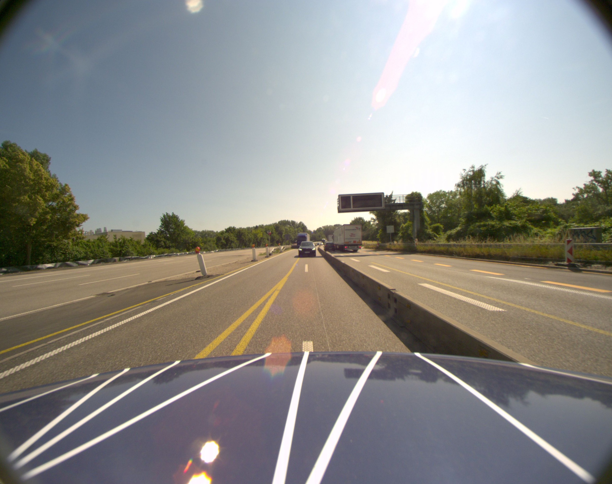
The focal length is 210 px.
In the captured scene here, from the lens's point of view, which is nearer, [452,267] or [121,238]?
[452,267]

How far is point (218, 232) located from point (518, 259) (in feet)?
244

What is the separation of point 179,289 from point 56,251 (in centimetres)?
2888

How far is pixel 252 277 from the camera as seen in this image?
35.3ft

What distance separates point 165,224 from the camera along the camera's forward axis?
6935 cm

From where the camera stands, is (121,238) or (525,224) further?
(121,238)

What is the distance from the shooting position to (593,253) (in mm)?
9454

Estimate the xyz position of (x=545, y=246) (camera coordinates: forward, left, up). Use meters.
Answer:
(11.07, -12.29, -0.11)

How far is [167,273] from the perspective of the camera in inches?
631

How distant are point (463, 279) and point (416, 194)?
2144 cm

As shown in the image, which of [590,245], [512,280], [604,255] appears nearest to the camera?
[512,280]

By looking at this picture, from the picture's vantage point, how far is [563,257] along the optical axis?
1029cm

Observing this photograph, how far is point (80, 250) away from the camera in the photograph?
27.7 meters

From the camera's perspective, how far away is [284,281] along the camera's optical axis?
30.7 feet

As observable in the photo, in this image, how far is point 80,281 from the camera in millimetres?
13411

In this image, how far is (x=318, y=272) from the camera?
11.5 meters

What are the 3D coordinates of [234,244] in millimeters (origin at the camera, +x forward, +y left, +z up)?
(76597, 26022, -117)

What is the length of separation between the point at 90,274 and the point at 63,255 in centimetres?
1550

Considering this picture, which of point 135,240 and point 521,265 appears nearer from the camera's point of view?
point 521,265

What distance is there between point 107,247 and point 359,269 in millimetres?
37878

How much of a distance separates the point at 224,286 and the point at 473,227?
23153 mm

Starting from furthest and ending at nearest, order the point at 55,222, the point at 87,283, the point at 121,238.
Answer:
the point at 121,238 > the point at 55,222 > the point at 87,283

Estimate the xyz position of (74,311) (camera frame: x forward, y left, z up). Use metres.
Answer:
(6.66, 7.20, -2.09)
